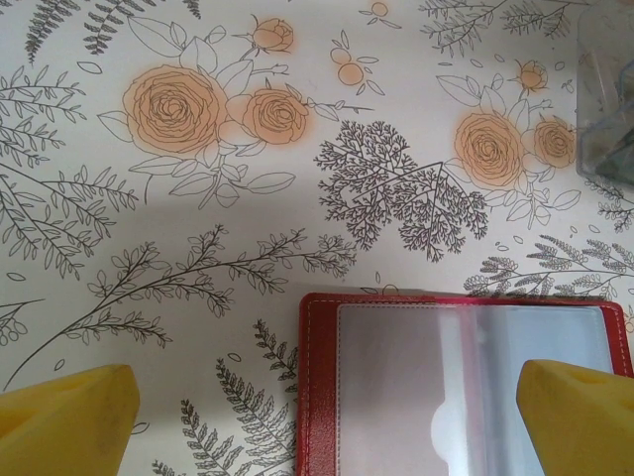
To be level with the red card holder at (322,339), the gripper must still advance 46 mm.
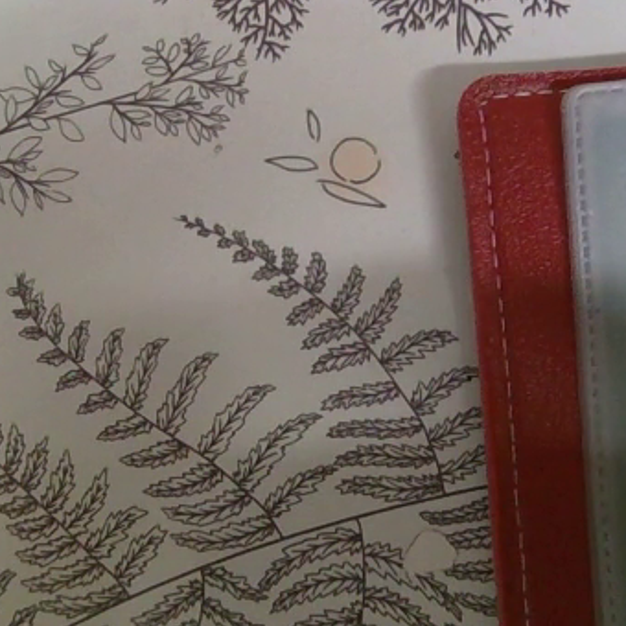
To be level with the red card holder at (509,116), the gripper must still advance 24 mm.
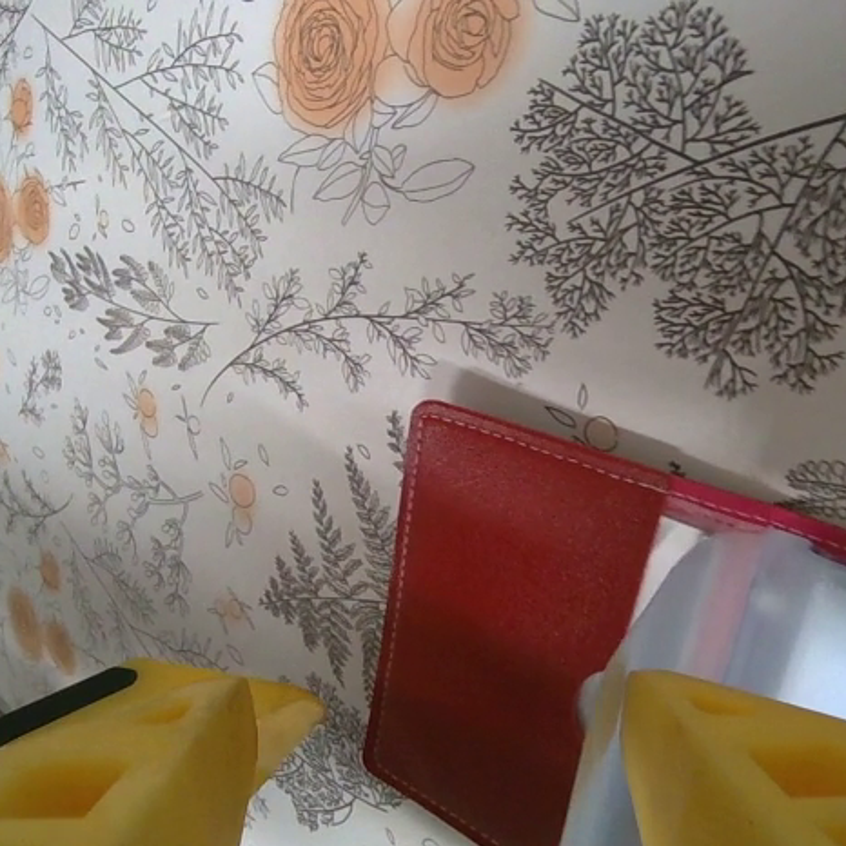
To be level with the red wallet, the gripper must still advance 60 mm.
